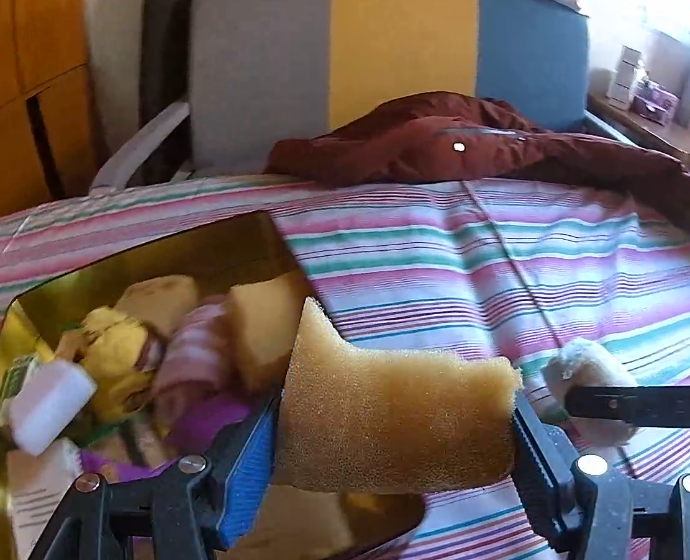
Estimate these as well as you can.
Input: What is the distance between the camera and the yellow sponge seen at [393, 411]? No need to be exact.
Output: ~9 cm.
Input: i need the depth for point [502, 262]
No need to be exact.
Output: ~35 cm.
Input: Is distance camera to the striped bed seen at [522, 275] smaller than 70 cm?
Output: Yes.
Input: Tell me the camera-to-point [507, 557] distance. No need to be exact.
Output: ~15 cm.
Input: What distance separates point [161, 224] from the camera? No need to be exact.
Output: ~41 cm.
